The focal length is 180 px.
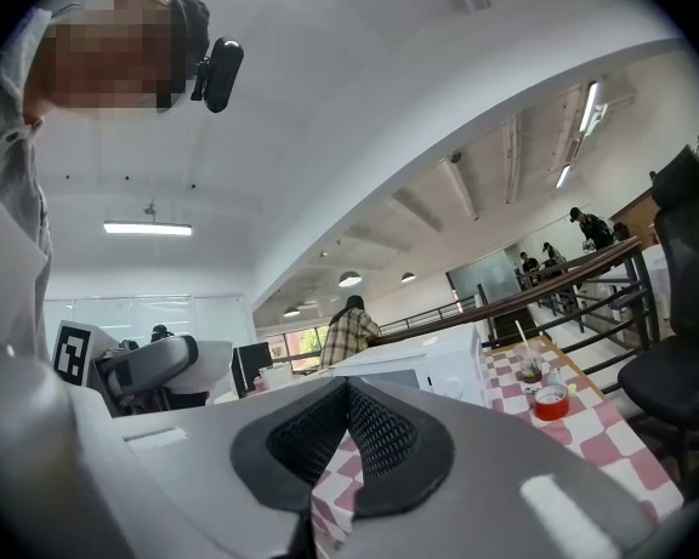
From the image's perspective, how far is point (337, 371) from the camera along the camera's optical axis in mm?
627

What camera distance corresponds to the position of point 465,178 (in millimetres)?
4047

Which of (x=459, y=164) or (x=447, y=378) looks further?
(x=459, y=164)

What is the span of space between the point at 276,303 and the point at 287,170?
181.14 inches

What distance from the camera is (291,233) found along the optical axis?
271.0 centimetres

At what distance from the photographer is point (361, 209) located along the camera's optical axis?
6.232 ft

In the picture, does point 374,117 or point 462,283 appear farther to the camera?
point 462,283

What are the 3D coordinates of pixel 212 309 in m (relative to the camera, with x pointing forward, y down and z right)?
(3.326, 0.626, -2.875)

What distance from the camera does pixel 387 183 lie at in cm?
161.8

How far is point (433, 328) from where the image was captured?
122.1cm

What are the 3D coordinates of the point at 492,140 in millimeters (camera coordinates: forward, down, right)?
(2825, -3027, 3063)

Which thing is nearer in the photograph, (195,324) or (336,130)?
(336,130)

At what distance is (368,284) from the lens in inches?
291.36

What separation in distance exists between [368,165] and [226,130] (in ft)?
6.91

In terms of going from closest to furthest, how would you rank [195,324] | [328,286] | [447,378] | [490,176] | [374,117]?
[447,378], [374,117], [195,324], [490,176], [328,286]

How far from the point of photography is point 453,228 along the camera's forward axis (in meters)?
6.12

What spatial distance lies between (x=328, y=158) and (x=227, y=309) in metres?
3.52

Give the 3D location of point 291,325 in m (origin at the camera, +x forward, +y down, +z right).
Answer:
(6.147, 1.608, -2.012)

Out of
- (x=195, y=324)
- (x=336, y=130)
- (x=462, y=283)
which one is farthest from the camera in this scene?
(x=462, y=283)

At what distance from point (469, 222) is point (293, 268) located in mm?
6201

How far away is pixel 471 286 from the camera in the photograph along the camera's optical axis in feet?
18.83

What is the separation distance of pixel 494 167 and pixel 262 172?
216.37 inches

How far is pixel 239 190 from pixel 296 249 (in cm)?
179.1
